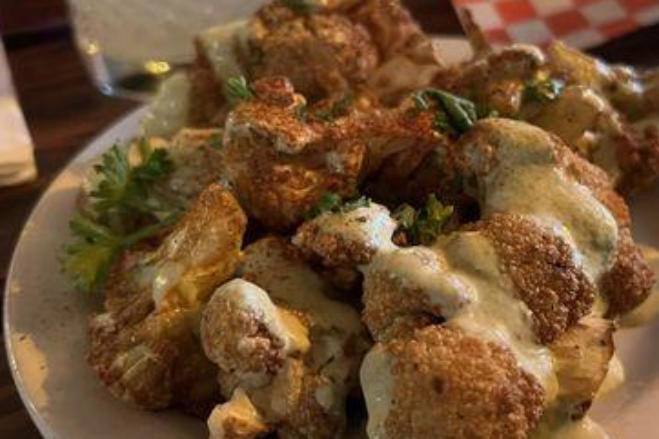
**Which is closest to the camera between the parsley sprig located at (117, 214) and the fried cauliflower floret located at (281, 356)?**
the fried cauliflower floret

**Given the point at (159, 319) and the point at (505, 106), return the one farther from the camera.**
the point at (505, 106)

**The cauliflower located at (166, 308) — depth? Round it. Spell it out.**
thirty-two centimetres

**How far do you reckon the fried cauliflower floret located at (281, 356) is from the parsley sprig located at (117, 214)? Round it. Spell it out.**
nine centimetres

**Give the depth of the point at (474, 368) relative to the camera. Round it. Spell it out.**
twenty-nine centimetres

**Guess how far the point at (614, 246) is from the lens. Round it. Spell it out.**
thirty-three centimetres

